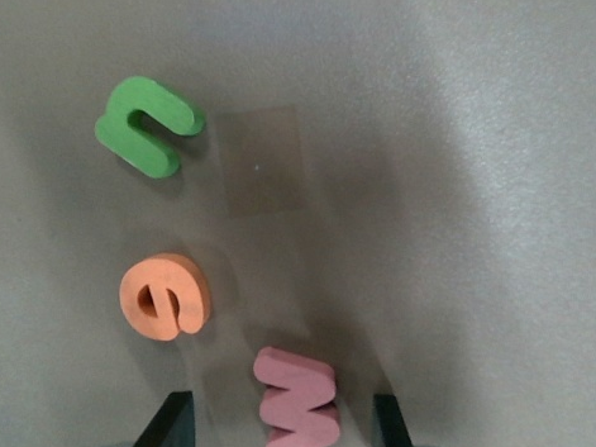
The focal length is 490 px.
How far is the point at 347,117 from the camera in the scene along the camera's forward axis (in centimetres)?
13.9

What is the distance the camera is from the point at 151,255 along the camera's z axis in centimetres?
15.3

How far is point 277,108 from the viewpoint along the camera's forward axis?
0.141 meters

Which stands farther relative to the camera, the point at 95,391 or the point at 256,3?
the point at 95,391

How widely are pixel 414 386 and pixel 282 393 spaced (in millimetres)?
41

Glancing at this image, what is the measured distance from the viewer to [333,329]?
0.489 feet

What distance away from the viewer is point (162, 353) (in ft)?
0.517

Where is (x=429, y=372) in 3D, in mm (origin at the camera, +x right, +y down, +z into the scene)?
(40, 46, 147)

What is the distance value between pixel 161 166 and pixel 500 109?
95mm

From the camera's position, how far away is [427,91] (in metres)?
0.135

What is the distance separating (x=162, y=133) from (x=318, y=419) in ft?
0.320

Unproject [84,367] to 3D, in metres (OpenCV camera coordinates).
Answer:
(-0.070, 0.048, 0.162)

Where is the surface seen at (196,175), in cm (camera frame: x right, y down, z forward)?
(-3.0, -1.4, 14.7)

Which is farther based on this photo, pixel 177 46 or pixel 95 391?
pixel 95 391

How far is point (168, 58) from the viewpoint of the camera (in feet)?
0.468

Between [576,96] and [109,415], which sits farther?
[109,415]

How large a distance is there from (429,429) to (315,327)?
0.160 feet

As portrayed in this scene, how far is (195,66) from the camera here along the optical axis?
0.142 m

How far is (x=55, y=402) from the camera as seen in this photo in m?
0.165

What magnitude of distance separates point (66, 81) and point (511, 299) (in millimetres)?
146

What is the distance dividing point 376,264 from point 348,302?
14mm
